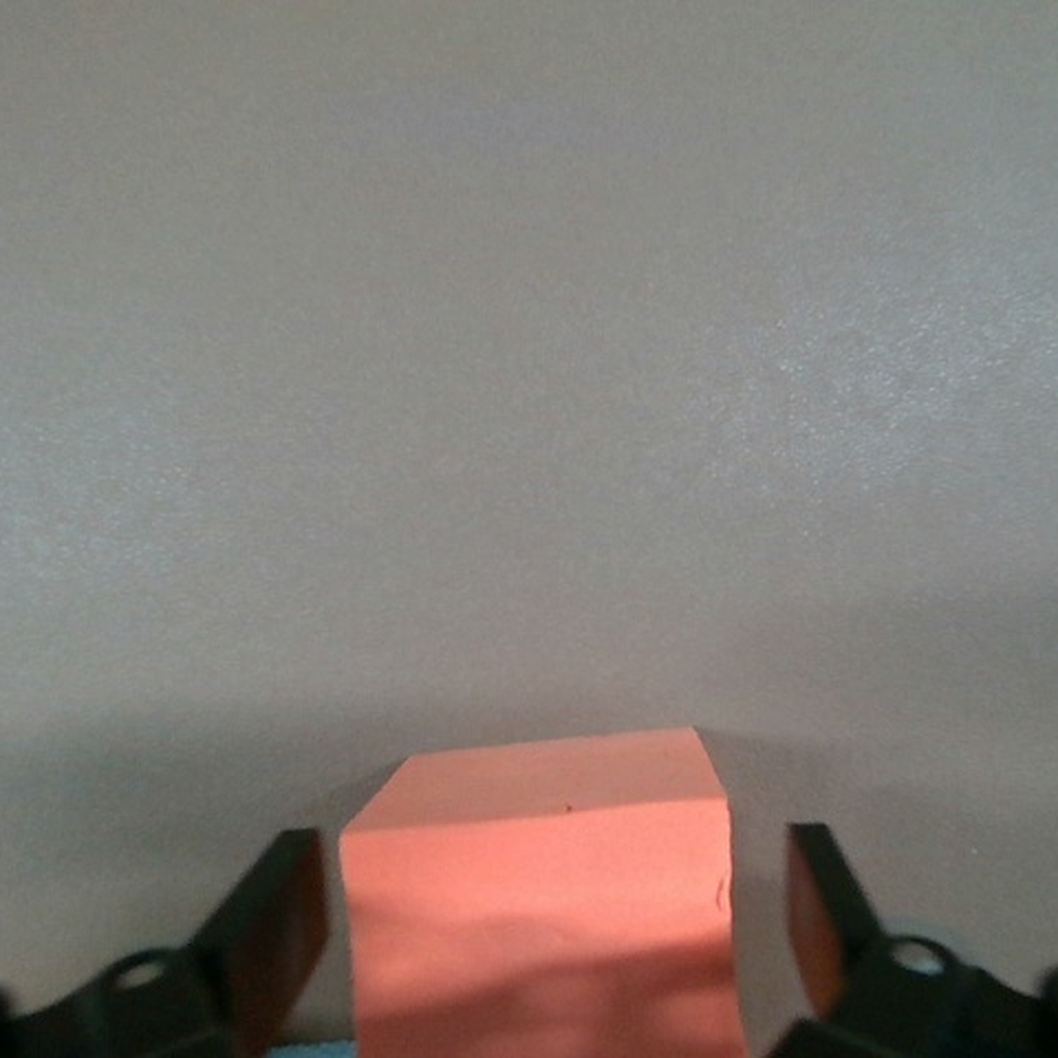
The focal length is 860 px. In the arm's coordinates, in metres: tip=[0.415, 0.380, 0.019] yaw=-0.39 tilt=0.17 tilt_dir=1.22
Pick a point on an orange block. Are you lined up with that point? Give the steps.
Orange block: pixel (538, 909)
Going straight down, the gripper lands at: (559, 842)
Error right in the picture ≈ -0.001 m
Error up in the picture ≈ 0.002 m
Picture right, in the arm's axes = (cos(yaw), sin(yaw)) = (cos(-0.39), sin(-0.39)) = (0.925, -0.380)
Picture up, in the arm's axes = (-sin(yaw), cos(yaw)) = (0.380, 0.925)
Move = error right · picture right + error up · picture up = -0.001 · (0.925, -0.380) + 0.002 · (0.380, 0.925) = (0.000, 0.002) m
New position = tip + move = (0.415, 0.380) + (0.000, 0.002) = (0.415, 0.382) m
Length of the move = √(0.000² + 0.002²) = 0.002 m
Lined up (within 0.02 m)? 0.002 < 0.02, so yes
